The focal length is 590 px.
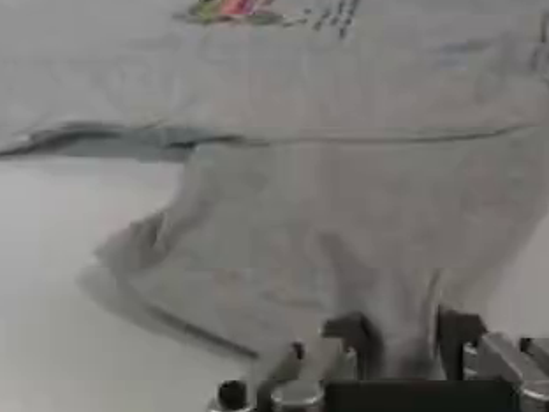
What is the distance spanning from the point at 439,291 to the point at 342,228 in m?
0.058

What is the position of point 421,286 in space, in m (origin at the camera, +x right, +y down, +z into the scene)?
(0.061, 0.034, 0.237)

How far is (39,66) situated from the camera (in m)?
0.459

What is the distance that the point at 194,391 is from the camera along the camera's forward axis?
0.776 ft

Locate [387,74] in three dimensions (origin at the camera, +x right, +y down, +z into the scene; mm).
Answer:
(71, -82, 359)

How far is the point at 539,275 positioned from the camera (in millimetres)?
234

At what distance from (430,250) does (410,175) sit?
0.051 meters

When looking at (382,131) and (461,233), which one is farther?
(382,131)

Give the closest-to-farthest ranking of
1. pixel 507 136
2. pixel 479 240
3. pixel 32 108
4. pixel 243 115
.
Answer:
pixel 479 240
pixel 507 136
pixel 243 115
pixel 32 108

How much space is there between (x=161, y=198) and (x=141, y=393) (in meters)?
0.115

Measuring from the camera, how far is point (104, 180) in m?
0.347

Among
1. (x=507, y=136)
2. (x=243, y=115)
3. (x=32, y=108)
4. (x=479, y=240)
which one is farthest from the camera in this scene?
(x=32, y=108)

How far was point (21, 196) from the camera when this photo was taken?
35.1 cm

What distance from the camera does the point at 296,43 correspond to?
41.2cm

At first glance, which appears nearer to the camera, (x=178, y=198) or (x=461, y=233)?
(x=461, y=233)

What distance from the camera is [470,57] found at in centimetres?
35.8

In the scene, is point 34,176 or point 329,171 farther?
point 34,176

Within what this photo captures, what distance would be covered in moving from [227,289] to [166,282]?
2.9 centimetres

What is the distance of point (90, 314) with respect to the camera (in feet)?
0.917

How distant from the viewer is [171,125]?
1.196 ft

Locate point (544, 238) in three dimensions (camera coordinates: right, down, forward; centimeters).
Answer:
(12.2, 1.5, 24.7)

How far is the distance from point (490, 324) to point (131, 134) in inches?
9.59

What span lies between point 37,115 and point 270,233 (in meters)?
0.207
